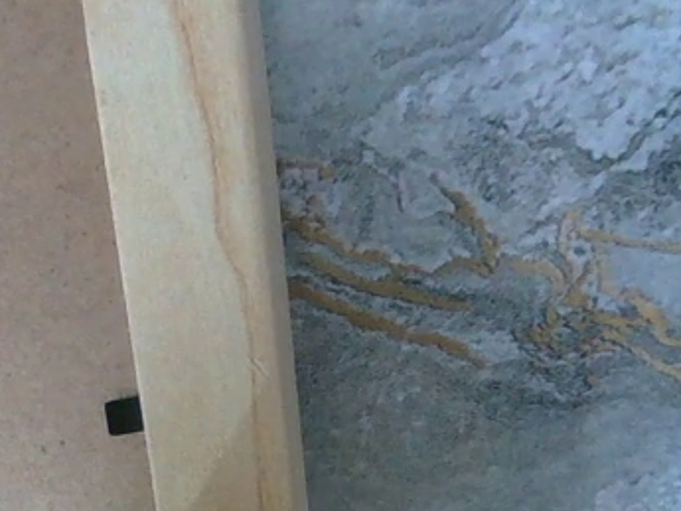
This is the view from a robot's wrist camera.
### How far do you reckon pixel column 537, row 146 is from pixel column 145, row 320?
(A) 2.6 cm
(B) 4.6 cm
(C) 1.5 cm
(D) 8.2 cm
B

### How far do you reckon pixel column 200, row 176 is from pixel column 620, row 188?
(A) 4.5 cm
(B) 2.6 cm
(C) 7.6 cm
A

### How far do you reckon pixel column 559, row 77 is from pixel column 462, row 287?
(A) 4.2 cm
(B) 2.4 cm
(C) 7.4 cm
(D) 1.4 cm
B

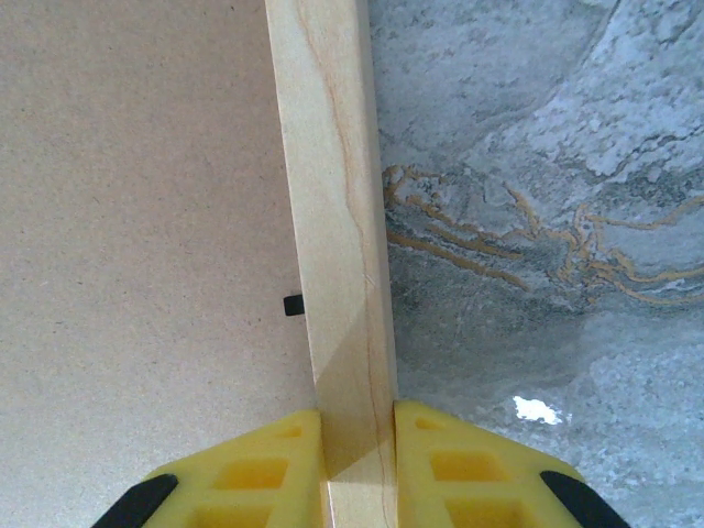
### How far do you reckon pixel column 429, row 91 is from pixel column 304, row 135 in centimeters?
2.6 cm.

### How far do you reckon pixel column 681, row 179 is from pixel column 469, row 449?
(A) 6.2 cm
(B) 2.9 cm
A

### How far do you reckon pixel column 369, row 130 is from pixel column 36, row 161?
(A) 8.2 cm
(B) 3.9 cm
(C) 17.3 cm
A

